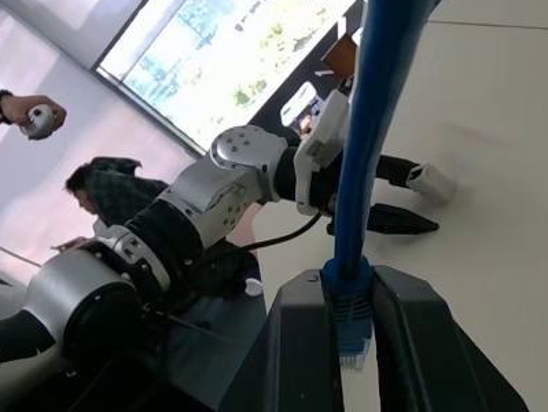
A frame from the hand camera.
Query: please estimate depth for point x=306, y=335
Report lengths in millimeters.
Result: 71 mm
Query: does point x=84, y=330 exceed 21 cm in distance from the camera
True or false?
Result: True
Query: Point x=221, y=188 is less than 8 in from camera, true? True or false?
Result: False
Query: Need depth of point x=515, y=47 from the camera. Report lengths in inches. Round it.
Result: 19 in
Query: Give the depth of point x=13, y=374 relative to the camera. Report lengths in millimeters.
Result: 334 mm
